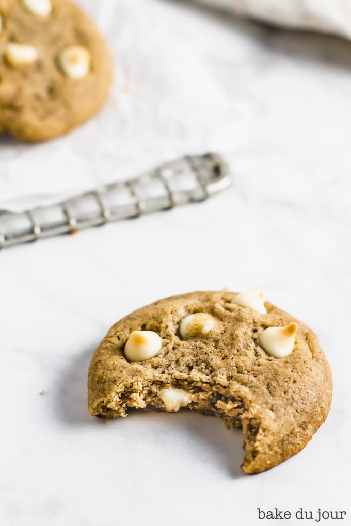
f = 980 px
The white chocolate chip seen at column 278, row 340 is roughly 10 millimeters across.
The distance between the camera and the cookie seen at column 218, row 370 comes out to 292 millimeters.
The white chocolate chip seen at column 278, row 340 lies at roughly 297 millimeters from the camera.
Edge to edge, the cookie seen at column 218, row 370 spans 71 millimeters.
